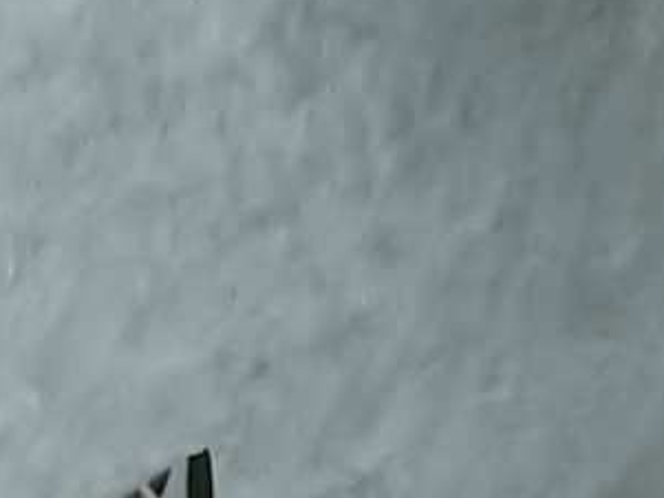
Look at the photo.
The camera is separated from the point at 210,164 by 25 cm.
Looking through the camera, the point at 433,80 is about 25 cm away.
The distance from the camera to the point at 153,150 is 25 cm.
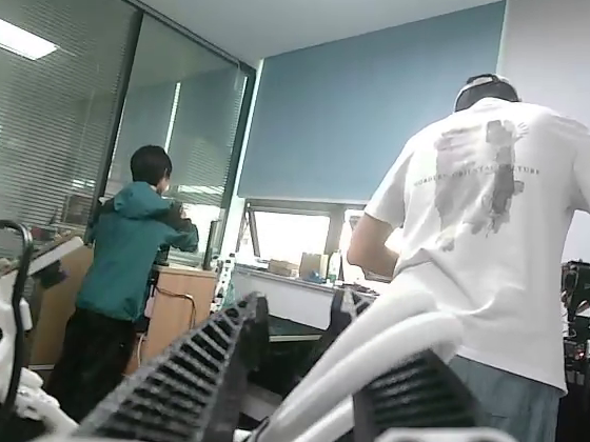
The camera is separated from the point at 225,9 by 287 cm.
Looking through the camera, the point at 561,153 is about 79 cm away.
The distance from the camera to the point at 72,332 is 183 cm.
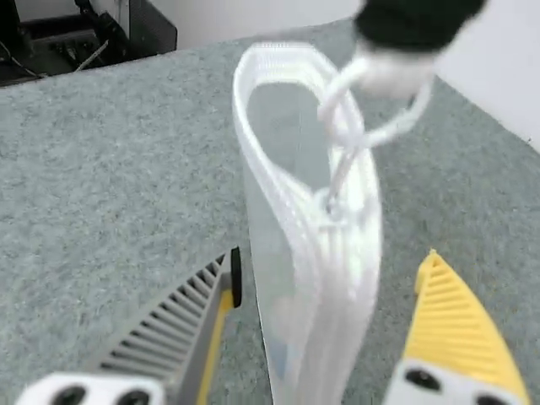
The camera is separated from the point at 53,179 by 34 cm.
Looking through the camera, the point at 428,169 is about 46 cm away.
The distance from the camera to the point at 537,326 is 36 cm.
